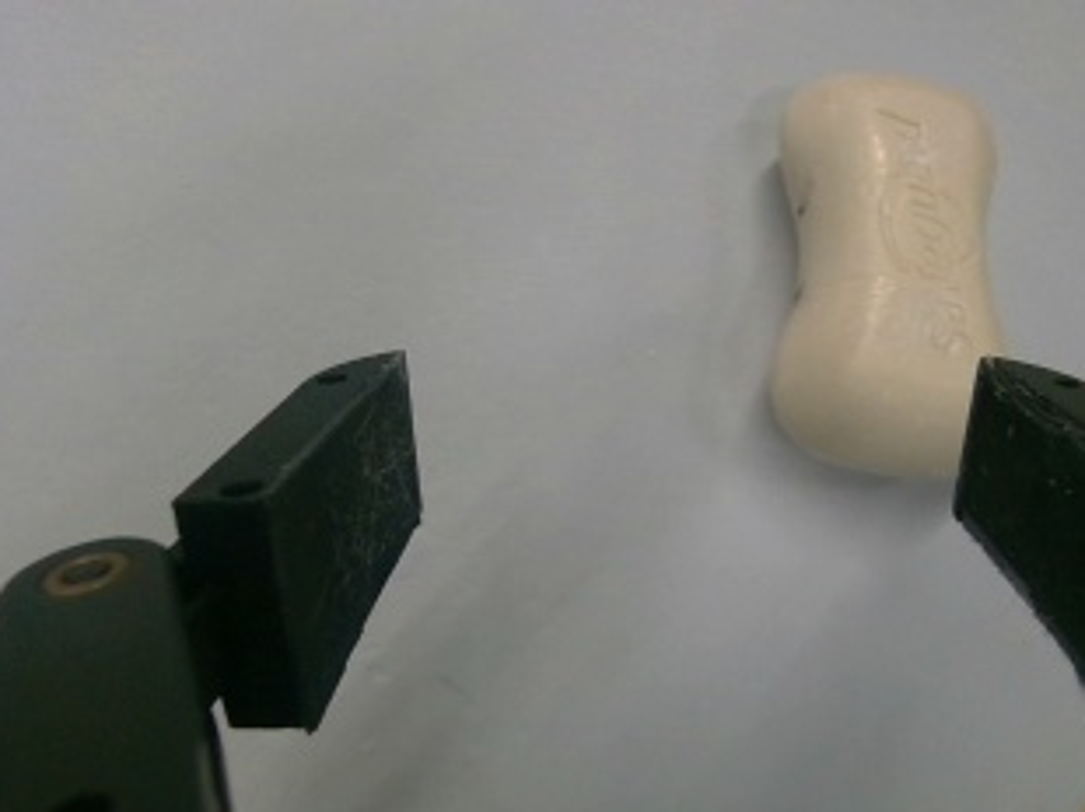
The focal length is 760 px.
(1) Depth of the soap from the viewer?
a) 3.3 cm b) 15.9 cm c) 7.3 cm
Solution: b
(2) longest dimension the soap
a) 3.4 cm b) 13.8 cm c) 5.4 cm d) 8.6 cm
Solution: d
(3) Judging by the image, how wide do you think the soap is?
a) 1.7 cm b) 0.8 cm c) 0.4 cm d) 3.7 cm
Solution: d
